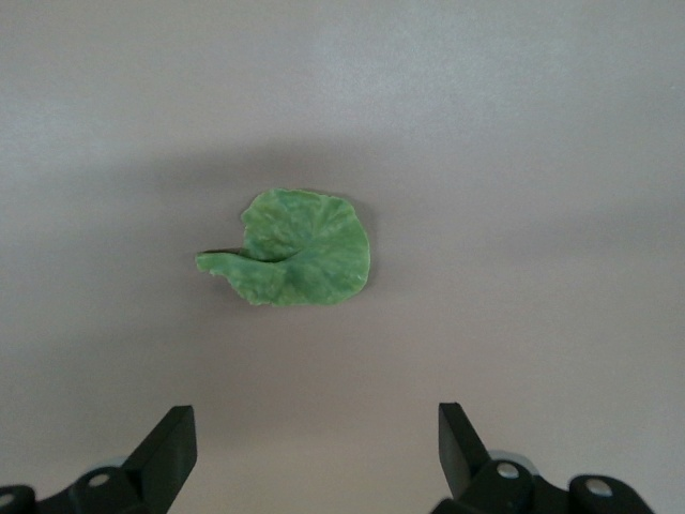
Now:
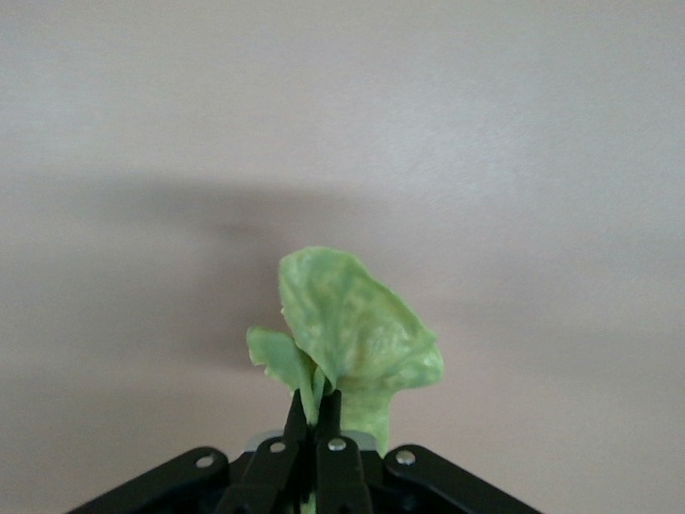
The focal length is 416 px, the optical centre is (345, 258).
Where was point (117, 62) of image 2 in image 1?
[61, 133]
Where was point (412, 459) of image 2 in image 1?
on the gripper
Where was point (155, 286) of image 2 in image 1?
[152, 309]
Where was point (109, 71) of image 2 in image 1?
[57, 141]
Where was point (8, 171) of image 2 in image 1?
[3, 246]
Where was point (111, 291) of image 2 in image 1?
[118, 322]
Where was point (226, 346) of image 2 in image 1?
[224, 344]
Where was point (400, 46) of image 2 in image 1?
[297, 56]
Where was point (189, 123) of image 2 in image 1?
[138, 169]
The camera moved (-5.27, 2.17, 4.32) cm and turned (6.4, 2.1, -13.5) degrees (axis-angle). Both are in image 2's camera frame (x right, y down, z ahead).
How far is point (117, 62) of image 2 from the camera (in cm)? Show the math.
Match in image 1: (61, 133)
Lens distortion: small
Corrected for the turn = (61, 133) rotated by (-6.4, -2.1, 13.5) degrees = (80, 116)
Disparity in y = 116 − 62 = 54 px
Pixels from centre = 116 − 258 = -142 px
Depth = (focal length × move down − pixels from centre × move ahead) / disparity = (416 × 2.17 − (-142) × 4.32) / 54 = (902.72 − (-613.44)) / 54 = 1516.16 / 54 = 28.1 cm
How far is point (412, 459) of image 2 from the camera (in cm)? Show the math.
Match in image 1: it moves with the camera, so can't triangulate
Depth by eye ≈ 10.7 cm
